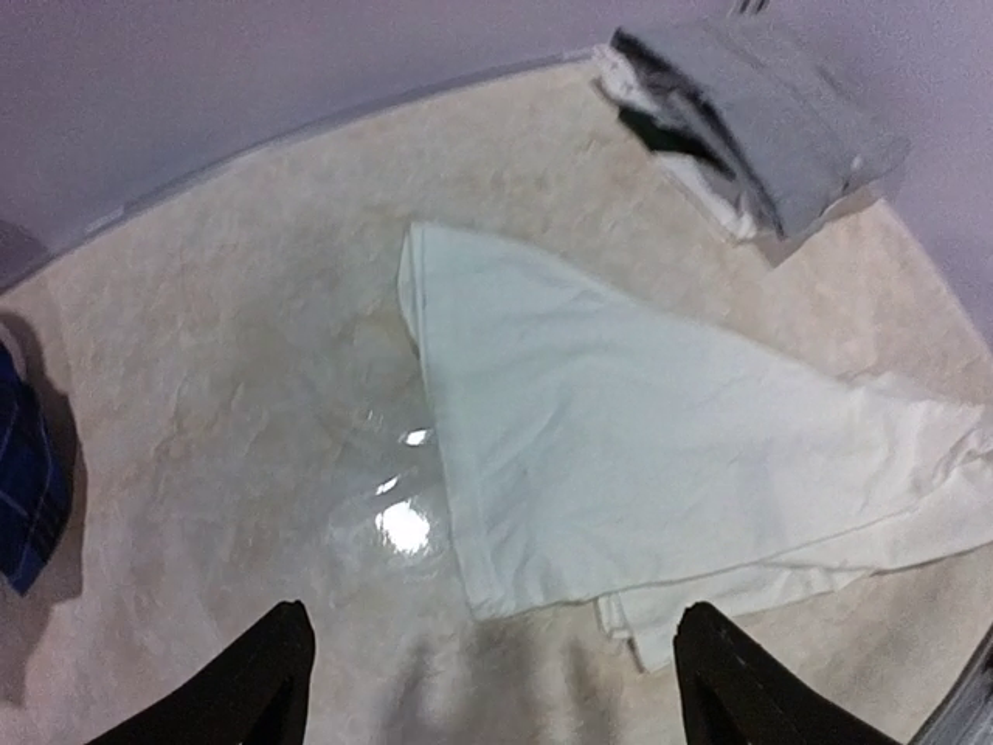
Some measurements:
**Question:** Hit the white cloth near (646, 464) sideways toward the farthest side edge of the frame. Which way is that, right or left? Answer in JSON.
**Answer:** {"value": "left"}

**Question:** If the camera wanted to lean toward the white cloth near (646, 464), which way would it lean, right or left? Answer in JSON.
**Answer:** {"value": "right"}

